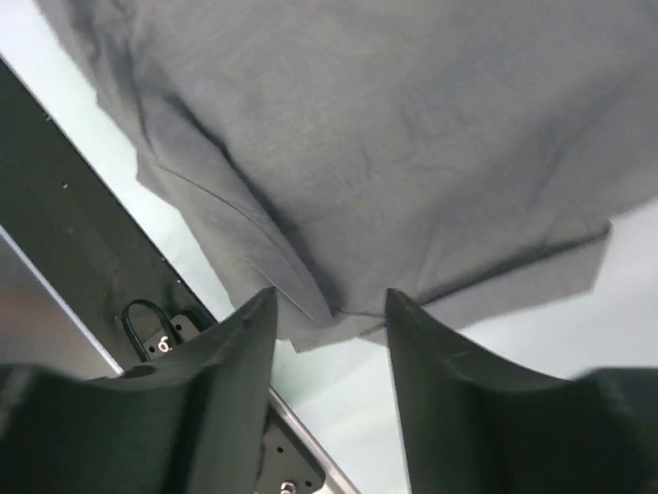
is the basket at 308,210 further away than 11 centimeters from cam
not in the image
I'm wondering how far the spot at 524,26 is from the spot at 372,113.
about 10.1 centimeters
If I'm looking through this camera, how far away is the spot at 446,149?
about 25.5 centimeters
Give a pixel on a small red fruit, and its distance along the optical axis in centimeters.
not in view
